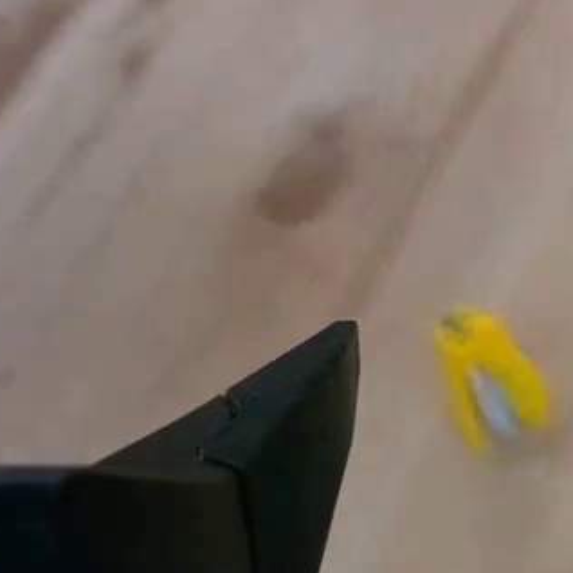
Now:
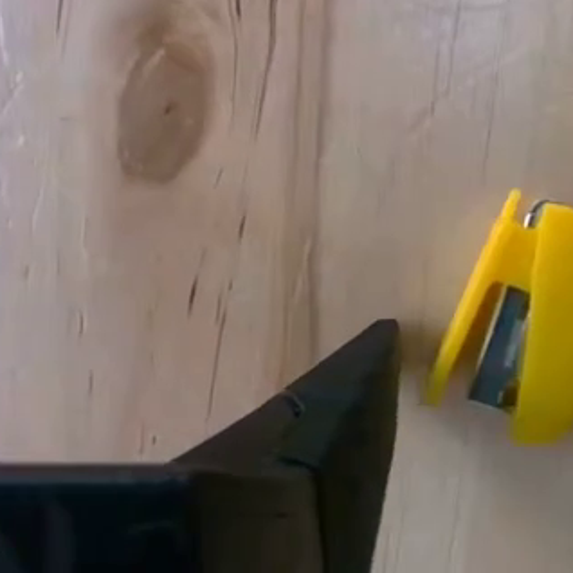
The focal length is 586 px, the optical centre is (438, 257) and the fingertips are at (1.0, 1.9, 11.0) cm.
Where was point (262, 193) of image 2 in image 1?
[343, 260]
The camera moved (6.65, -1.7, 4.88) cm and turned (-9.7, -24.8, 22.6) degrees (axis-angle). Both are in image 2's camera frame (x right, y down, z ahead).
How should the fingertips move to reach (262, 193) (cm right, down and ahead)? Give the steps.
In image 1: (343, 260)
Lens distortion: small
Without the rotation = (343, 260) rotated by (9.7, 24.8, -22.6) degrees = (584, 146)
Shift in x = 584 - 262 = 322 px
Pixels from centre = 584 - 438 = 146 px
Depth = (focal length * move right - pixels from centre * move ahead) / shift = (586 * 6.65 - 146 * 4.88) / 322 = (3896.9 - 712.48) / 322 = 3184.42 / 322 = 9.9 cm
Right of the camera = (x - centre x) * depth / focal length = (262 - 438) * 9.9 / 586 = -3.0 cm
Down from the camera = (y - centre y) * depth / focal length = (193 - 257) * 9.9 / 586 = -1.1 cm
From the fingertips = (right, down, depth) - fingertips = (-3.0, -1.1, 9.9) - (1.0, 1.9, 11.0) = (-4.0, -3.0, -1.1) cm
Between the fingers? no
